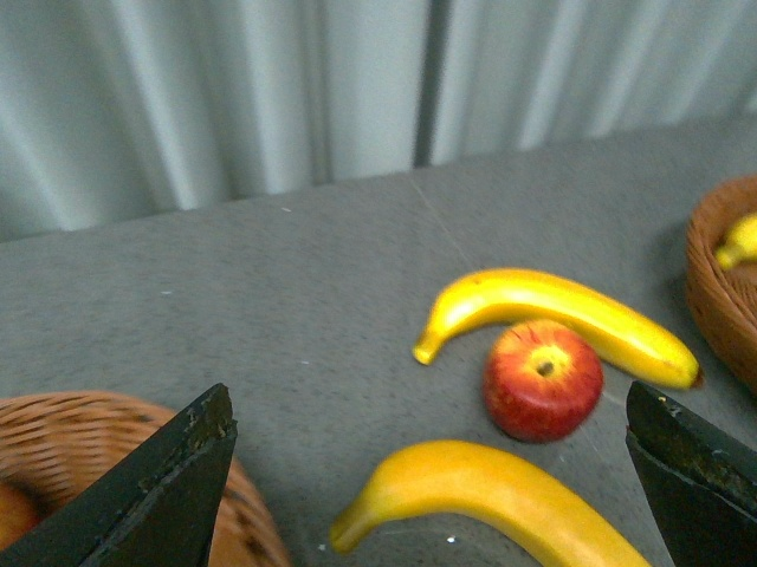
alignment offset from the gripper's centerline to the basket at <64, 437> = left: 16.2 cm and down: 10.7 cm
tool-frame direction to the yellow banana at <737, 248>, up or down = down
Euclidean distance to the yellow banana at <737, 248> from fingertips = 39.9 cm
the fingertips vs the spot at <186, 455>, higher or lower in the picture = higher
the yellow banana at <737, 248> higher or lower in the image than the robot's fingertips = higher
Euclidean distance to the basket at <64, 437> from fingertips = 21.2 cm
